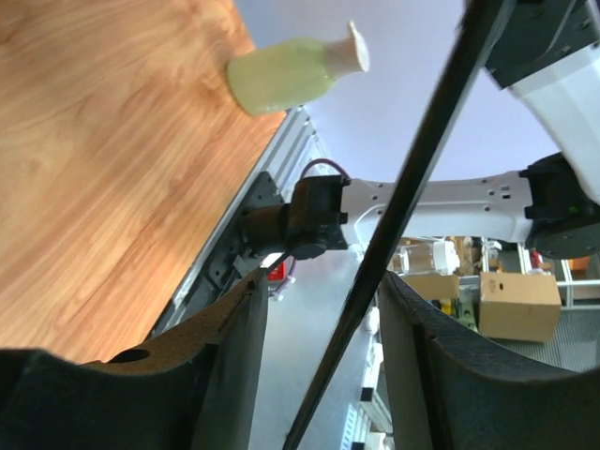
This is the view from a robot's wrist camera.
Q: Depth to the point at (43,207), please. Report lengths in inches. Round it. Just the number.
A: 13
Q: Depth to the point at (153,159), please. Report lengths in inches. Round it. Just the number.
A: 17
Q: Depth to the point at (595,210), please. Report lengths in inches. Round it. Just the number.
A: 13
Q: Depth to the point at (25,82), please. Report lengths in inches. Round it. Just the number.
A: 13
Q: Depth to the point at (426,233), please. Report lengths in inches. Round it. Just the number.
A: 17
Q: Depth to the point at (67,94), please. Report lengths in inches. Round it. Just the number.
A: 14
